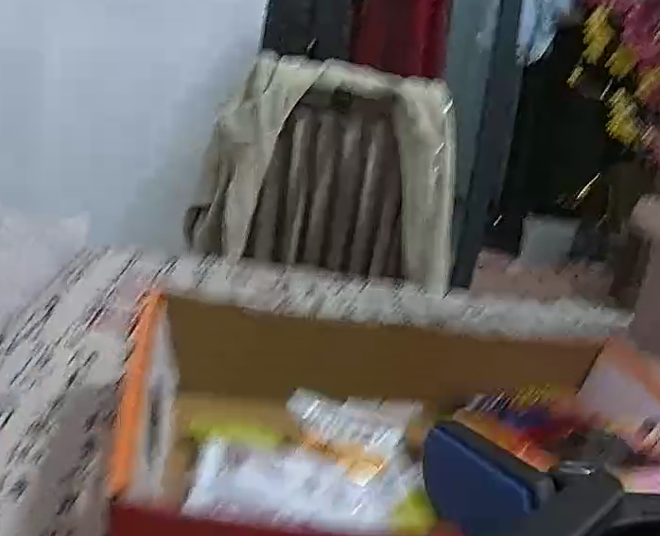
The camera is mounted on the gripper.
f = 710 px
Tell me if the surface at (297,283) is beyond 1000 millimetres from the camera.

No.

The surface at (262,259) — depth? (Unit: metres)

1.499 metres.

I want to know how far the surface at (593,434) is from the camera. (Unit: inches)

14.0 inches.

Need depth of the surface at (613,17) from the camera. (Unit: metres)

0.642 metres.

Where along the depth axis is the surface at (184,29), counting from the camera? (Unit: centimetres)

186.2 centimetres.

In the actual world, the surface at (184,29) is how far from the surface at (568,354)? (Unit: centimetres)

165.7 centimetres.

